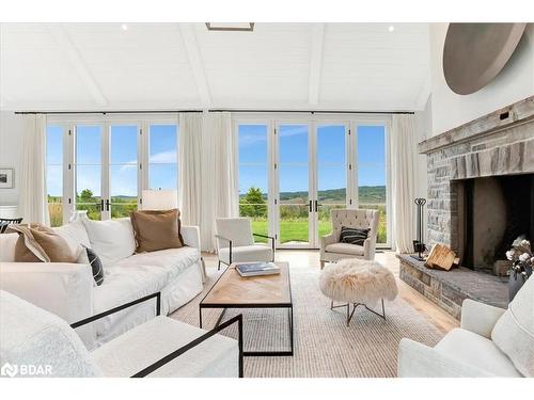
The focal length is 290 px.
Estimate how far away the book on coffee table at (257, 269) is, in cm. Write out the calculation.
Edges: (236, 270), (279, 267)
Actual size ≈ 38.8 cm
Size in the image = √((279 - 236)² + (270 - 267)²) = 43 px
Distance from the camera = focal length · actual size / size in the image = 290 · 38.8 / 43 = 261.7 cm
